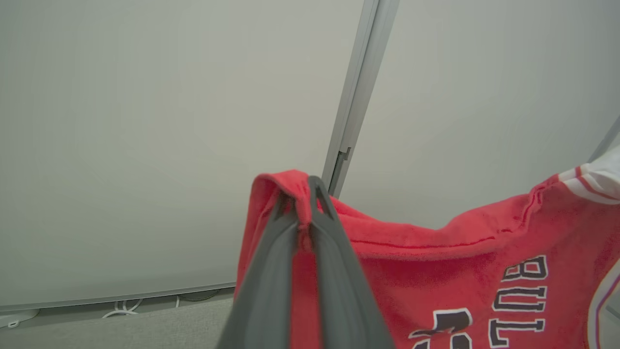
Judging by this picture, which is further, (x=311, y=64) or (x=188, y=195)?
(x=188, y=195)

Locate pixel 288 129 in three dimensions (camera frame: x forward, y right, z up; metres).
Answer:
(0.485, -0.040, 0.081)

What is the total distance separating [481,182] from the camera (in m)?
0.74

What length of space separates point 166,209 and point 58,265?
10.81 inches

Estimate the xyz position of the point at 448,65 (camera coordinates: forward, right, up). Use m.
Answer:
(0.515, 0.310, 0.229)

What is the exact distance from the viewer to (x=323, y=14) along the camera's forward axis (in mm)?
406

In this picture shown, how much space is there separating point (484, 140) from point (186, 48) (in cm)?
74.9

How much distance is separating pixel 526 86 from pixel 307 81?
1.975 feet

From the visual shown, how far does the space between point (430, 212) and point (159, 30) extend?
798 millimetres

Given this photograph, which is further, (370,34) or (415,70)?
(415,70)

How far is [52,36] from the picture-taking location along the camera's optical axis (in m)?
0.32

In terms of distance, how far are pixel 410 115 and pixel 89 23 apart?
0.60 m

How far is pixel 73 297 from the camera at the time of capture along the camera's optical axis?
1.750ft

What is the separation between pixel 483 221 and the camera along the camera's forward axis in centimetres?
17.3

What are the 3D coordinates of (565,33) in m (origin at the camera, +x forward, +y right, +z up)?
(0.554, 0.653, 0.346)

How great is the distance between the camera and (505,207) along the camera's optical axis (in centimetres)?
18.4

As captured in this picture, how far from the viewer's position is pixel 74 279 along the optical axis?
0.51 m

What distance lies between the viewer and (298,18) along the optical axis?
0.40 m

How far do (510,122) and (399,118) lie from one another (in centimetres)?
37.2

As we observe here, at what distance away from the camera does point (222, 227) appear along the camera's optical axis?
555 mm
